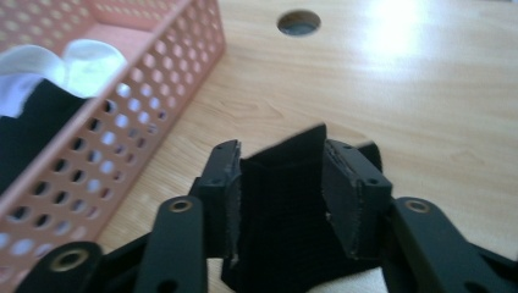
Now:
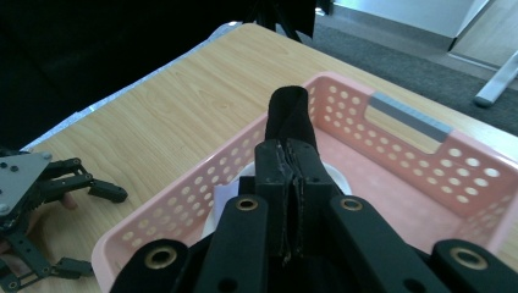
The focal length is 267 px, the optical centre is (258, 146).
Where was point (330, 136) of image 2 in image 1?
[112, 25]
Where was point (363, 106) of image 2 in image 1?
out of view
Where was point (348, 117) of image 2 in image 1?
out of view
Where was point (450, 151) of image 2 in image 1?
out of view
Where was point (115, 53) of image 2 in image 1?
out of view
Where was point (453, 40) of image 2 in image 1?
out of view
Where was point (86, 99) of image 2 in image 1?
out of view
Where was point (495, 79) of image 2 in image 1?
out of view
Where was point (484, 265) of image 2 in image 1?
on the gripper
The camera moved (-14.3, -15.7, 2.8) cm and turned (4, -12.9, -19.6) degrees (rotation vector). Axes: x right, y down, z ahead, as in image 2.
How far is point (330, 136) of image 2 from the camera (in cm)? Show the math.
In image 1: (112, 25)
Lens distortion: small
Corrected for the turn = (112, 25) rotated by (-4, 12.9, 19.6) degrees = (224, 27)
Shift in y = 27 - 136 = -109 px
Pixels from centre = 27 - 146 = -119 px
Depth = (focal length * move down - pixels from centre * move ahead) / shift = (267 * (-15.7) - (-119) * 2.8) / (-109) = (-4191.9 - (-333.2)) / (-109) = -3858.7 / (-109) = 35.4 cm
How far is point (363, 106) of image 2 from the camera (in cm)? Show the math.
In image 1: out of view, so can't triangulate
Estimated depth ~ 29.0 cm
